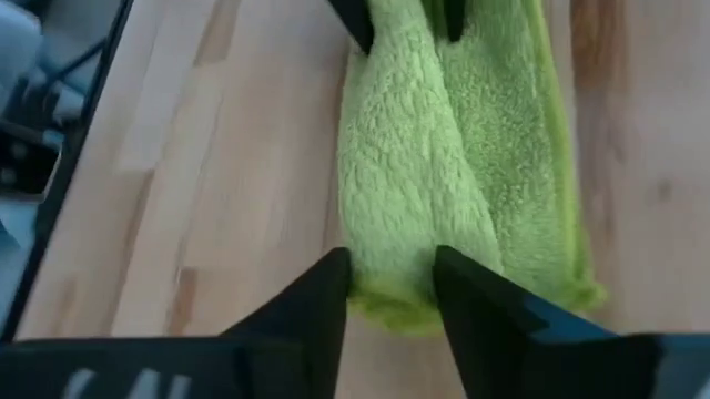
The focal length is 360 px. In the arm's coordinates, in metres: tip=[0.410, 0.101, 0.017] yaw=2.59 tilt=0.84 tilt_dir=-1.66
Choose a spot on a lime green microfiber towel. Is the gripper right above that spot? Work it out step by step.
Lime green microfiber towel: pixel (457, 175)
Going straight down, the gripper lands at: (391, 262)
Error right in the picture ≈ 0.023 m
Error up in the picture ≈ 0.024 m
Picture right, in the arm's axes = (cos(yaw), sin(yaw)) = (cos(2.59), sin(2.59)) = (-0.852, 0.524)
Picture up, in the arm's axes = (-sin(yaw), cos(yaw)) = (-0.524, -0.852)
Move = error right × picture right + error up × picture up = 0.023 × (-0.852, 0.524) + 0.024 × (-0.524, -0.852) = (-0.032, -0.008) m
New position = tip + move = (0.410, 0.101) + (-0.032, -0.008) = (0.378, 0.093) m
Length of the move = √((-0.032)² + (-0.008)²) = 0.033 m
Lined up (within 0.02 m)? 0.033 ≥ 0.02, so no
